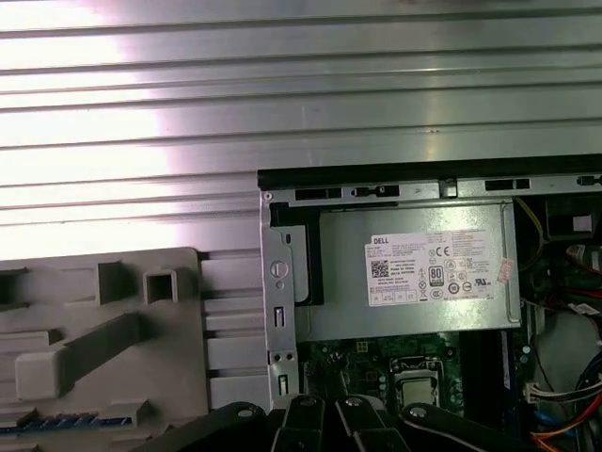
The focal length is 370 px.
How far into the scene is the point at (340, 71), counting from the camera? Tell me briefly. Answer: Measured from the camera, the point at (340, 71) is 15.2 in away.
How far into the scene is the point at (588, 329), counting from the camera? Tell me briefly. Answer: Measured from the camera, the point at (588, 329) is 15.2 in away.
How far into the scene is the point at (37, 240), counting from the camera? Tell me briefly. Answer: Measured from the camera, the point at (37, 240) is 14.8 in away.
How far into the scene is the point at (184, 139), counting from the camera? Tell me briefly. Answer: Measured from the camera, the point at (184, 139) is 15.0 in away.
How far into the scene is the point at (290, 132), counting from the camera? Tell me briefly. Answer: Measured from the camera, the point at (290, 132) is 15.1 in away.
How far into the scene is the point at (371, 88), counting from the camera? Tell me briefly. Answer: Measured from the camera, the point at (371, 88) is 15.2 in away.
